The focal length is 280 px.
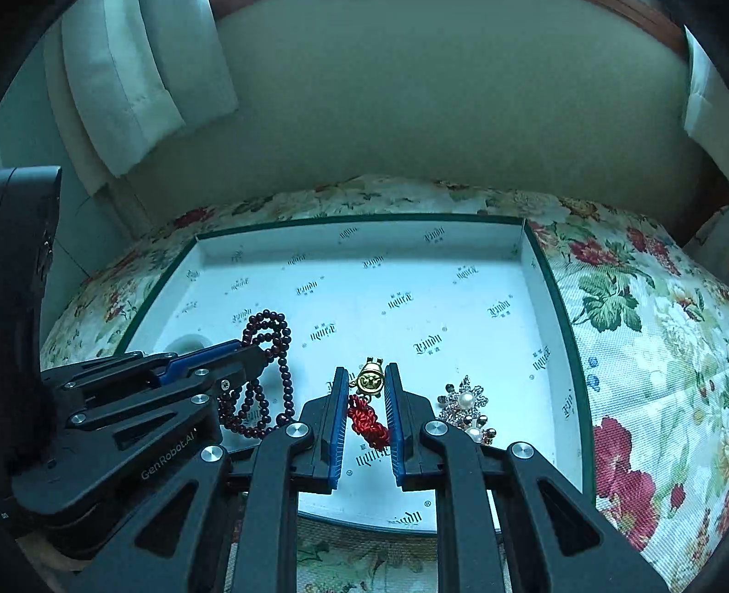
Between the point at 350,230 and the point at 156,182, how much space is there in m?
0.569

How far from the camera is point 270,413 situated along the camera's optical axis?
0.156 meters

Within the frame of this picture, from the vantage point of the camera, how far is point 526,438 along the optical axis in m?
0.121

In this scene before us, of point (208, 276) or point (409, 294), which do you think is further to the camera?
point (208, 276)

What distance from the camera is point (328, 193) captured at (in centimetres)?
35.3

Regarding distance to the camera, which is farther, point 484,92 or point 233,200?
point 233,200

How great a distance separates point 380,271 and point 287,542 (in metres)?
0.201

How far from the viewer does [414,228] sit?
22.4cm

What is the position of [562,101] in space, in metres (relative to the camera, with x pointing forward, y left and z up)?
(0.264, -0.293, 0.295)

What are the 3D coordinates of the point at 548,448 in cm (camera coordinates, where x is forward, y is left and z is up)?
(11.3, -10.0, -8.2)

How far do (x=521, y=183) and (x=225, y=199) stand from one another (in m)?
0.526

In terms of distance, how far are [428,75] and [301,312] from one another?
0.362 meters

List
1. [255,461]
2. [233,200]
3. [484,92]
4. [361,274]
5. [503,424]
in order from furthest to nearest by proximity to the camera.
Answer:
[233,200] > [484,92] > [361,274] > [503,424] > [255,461]

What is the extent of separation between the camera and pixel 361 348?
7.11 inches

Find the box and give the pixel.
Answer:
(364, 221)

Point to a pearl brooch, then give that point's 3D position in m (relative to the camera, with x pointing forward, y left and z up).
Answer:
[467,407], at (0.125, -0.051, -0.054)

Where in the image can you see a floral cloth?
[639,320]

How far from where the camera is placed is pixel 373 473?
0.412 ft

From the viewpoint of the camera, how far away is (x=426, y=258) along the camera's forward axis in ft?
0.750

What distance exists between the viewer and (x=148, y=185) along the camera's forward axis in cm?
49.4
